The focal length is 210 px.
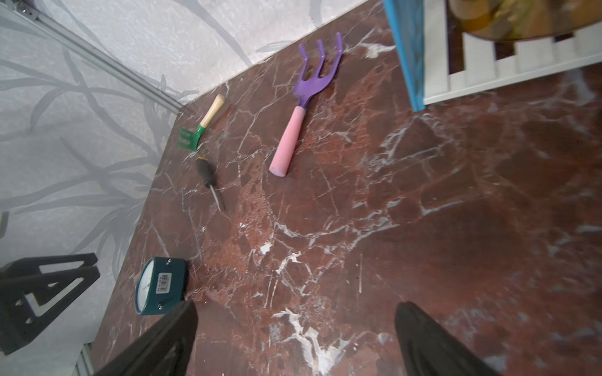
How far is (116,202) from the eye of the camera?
64.9 centimetres

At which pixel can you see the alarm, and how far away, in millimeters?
(161,286), 350 millimeters

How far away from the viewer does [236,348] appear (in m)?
0.273

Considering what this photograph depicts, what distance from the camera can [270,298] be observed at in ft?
0.873

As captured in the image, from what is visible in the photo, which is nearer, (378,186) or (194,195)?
(378,186)

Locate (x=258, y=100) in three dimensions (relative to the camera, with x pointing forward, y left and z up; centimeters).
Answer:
(43.1, 7.2, 16.9)

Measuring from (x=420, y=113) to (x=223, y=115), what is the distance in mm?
425

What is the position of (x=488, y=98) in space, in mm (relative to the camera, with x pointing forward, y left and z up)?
(190, -176, 76)

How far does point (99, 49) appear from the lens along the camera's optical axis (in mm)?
594

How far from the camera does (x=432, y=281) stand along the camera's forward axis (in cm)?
17.5

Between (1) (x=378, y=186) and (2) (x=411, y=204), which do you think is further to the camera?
(1) (x=378, y=186)

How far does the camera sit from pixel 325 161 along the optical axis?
0.280 m

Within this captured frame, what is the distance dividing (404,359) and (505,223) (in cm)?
14.1

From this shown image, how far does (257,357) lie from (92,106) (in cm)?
76.6

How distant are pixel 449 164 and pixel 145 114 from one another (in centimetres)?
84.7

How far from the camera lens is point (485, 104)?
0.190m

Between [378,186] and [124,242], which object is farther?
[124,242]

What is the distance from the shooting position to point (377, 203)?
0.730ft
